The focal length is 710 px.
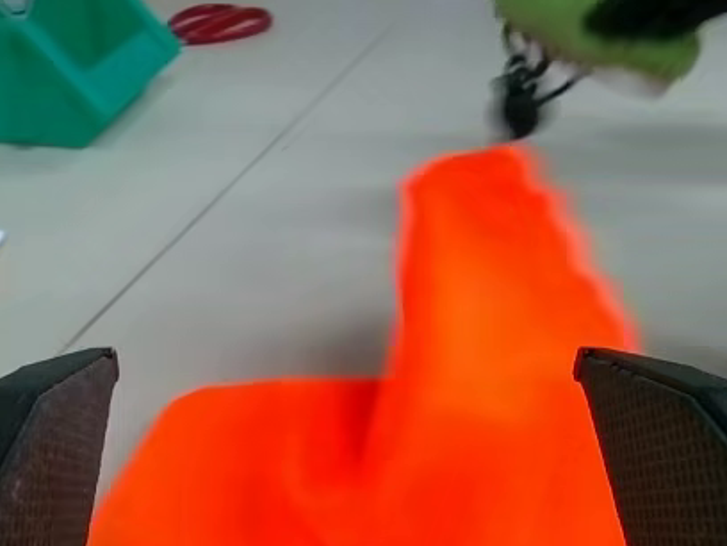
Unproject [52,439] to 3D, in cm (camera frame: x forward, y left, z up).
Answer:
(7.2, 3.3, -1.8)

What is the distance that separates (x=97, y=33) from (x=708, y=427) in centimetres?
49.9

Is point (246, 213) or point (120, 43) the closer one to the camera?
point (246, 213)

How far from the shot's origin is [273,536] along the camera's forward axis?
173 millimetres

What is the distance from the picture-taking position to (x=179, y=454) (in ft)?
0.643

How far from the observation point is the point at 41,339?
0.889 feet

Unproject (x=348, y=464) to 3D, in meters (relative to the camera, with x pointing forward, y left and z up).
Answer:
(0.198, 0.004, -0.055)

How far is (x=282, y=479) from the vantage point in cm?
19.0

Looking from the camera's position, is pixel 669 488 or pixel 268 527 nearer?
pixel 669 488

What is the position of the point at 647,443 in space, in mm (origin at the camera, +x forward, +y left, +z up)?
(87, -34, -20)

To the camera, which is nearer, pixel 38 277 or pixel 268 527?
pixel 268 527

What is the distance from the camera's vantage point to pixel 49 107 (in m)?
0.401

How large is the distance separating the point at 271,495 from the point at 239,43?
48.4cm

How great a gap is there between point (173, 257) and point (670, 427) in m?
0.272

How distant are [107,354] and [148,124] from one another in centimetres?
38.9

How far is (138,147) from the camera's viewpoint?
16.67 inches

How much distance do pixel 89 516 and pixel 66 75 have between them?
0.360 m

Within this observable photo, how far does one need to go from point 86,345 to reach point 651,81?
0.725ft

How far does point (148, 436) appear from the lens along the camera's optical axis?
203 millimetres

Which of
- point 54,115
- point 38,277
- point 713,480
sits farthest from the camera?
point 54,115

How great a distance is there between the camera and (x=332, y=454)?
0.659ft

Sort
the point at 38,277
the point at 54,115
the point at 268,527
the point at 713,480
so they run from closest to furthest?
the point at 713,480
the point at 268,527
the point at 38,277
the point at 54,115

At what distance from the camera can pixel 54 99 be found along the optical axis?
397 mm
